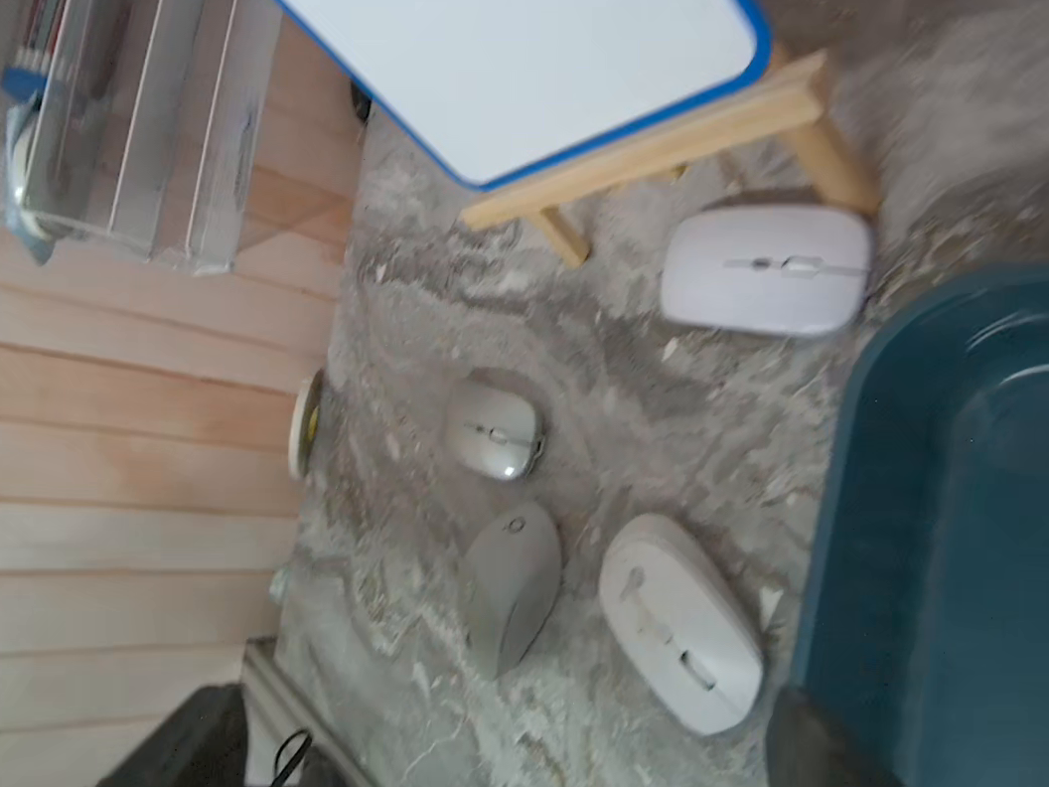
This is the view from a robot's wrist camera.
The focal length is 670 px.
- Would you mind estimating how wide the oval white mouse is, in inches? Reply in plain English.
- About 2.5 inches across.
- What depth does the camera see the oval white mouse at, in inches? Reply in plain English.
- It's 12.4 inches away.
